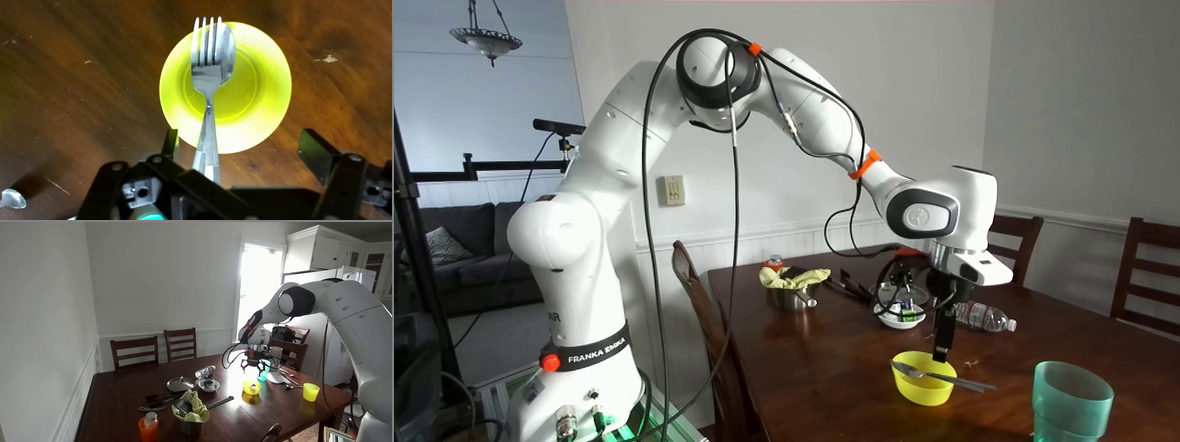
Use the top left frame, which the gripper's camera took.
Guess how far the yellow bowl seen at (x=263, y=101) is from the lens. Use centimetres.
It's about 24.6 cm away.
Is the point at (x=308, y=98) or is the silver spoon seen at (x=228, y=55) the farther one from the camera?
The farther one is the point at (x=308, y=98).
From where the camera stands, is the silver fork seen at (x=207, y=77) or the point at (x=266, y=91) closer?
It's the silver fork seen at (x=207, y=77).
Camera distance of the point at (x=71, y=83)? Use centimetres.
It's 24.9 cm away.
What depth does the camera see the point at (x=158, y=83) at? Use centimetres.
Looks like 25.0 cm.
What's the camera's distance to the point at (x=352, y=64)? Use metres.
The camera is 0.246 m from the point at (x=352, y=64).
